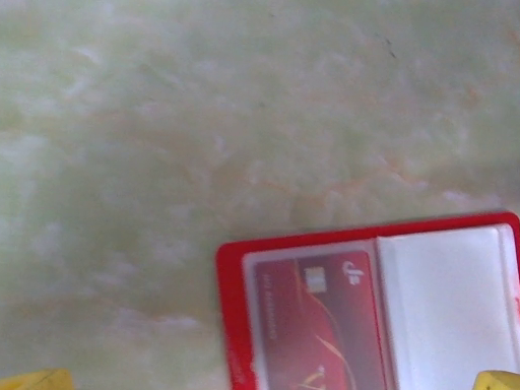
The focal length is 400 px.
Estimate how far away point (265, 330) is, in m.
0.170
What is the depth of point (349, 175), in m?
0.196
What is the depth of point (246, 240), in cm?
18.1
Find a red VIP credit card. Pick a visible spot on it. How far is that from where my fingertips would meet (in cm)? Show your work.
Where the fingertips would meet: pixel (271, 366), depth ≈ 9.5 cm
Red VIP credit card: pixel (320, 373), depth ≈ 17.2 cm
Ahead = object depth - fingertip depth = 17.2 - 9.5 = 7.7 cm
Right of the fingertips ≈ 2.2 cm
Down from the fingertips ≈ 2.7 cm
Total distance = sqrt(ahead^2 + right^2 + down^2) = sqrt(7.7^2 + 2.2^2 + 2.7^2) = 8.5 cm
